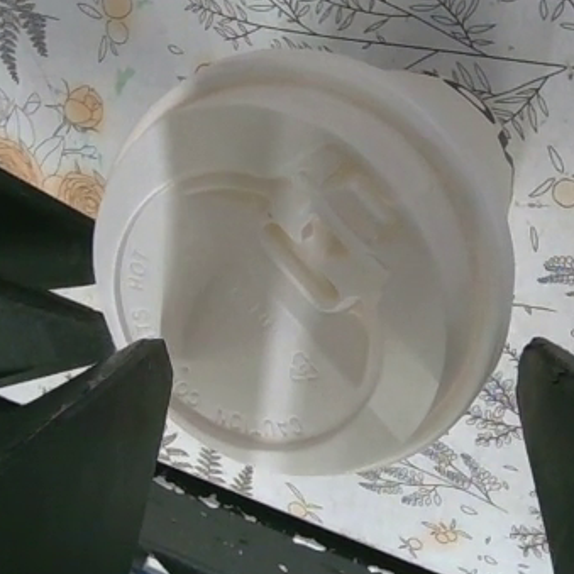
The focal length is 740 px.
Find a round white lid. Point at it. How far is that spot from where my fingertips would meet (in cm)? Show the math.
Where the fingertips would meet: at (339, 346), depth ~ 14.9 cm
Round white lid: at (305, 256), depth ~ 12.9 cm
Forward = object depth - fingertip depth = 12.9 - 14.9 = -2.0 cm
Right of the fingertips ~ -0.6 cm
Down from the fingertips ~ -1.8 cm
Distance = sqrt(forward**2 + right**2 + down**2) = sqrt((-2.0)**2 + (-0.6)**2 + (-1.8)**2) = 2.8 cm
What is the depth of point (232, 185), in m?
0.13
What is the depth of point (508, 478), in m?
0.27
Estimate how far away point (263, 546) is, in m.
0.33
